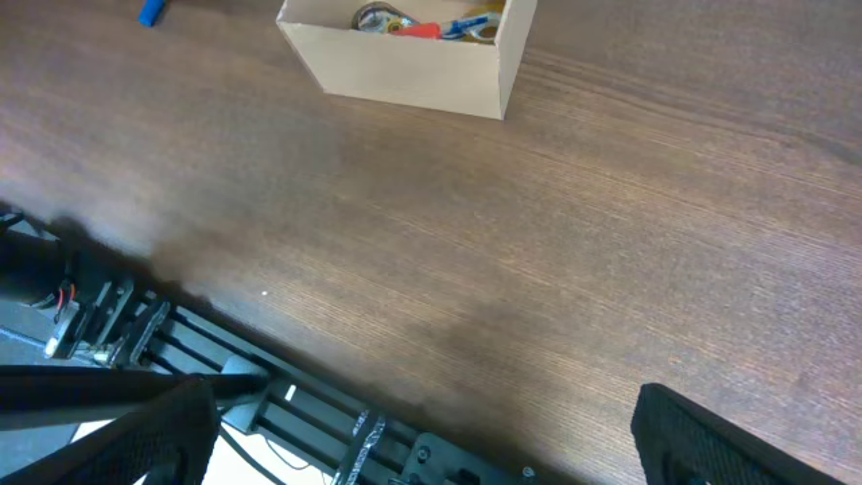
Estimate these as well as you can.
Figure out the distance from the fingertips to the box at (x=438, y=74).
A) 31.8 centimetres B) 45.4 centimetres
A) 31.8 centimetres

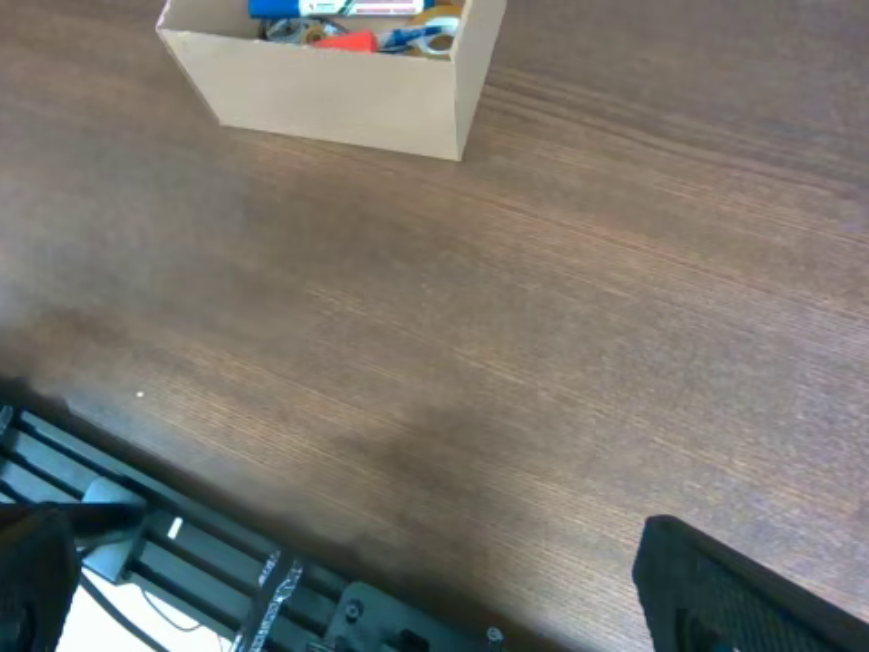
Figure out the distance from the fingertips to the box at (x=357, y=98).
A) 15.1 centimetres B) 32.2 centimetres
B) 32.2 centimetres

